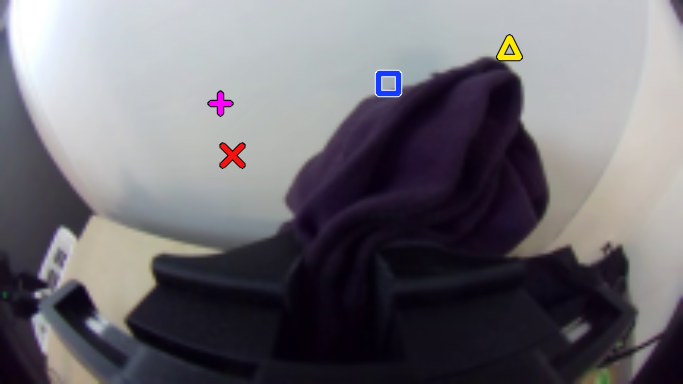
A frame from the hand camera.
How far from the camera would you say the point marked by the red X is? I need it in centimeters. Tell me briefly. Maybe 38.9 cm.
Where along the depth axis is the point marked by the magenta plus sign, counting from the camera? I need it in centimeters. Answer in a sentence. I'd say 32.0 cm.
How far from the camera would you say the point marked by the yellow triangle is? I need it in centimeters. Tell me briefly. Roughly 21.8 cm.
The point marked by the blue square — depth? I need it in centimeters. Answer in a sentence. Its depth is about 27.9 cm.
